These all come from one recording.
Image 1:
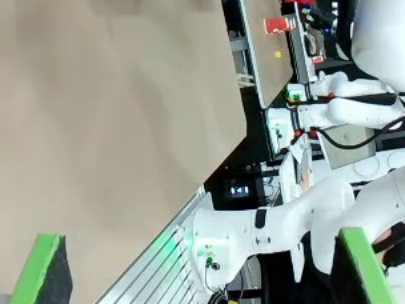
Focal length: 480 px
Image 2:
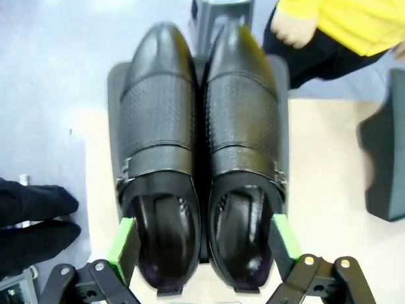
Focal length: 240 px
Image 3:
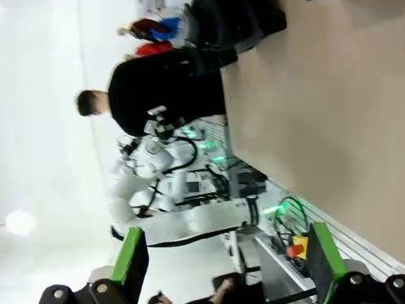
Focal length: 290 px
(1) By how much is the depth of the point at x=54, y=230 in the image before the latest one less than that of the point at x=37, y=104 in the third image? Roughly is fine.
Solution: 3764 mm
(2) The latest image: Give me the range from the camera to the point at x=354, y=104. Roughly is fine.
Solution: 409 mm
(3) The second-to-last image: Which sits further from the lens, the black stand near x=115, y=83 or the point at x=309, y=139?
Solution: the point at x=309, y=139
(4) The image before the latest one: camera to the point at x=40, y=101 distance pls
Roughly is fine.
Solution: 1282 mm
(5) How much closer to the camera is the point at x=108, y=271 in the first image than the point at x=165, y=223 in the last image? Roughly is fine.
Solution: 568 mm
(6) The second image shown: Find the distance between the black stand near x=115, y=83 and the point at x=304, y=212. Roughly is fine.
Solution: 335 mm
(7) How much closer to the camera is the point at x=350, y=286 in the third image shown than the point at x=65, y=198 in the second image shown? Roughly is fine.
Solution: 966 mm
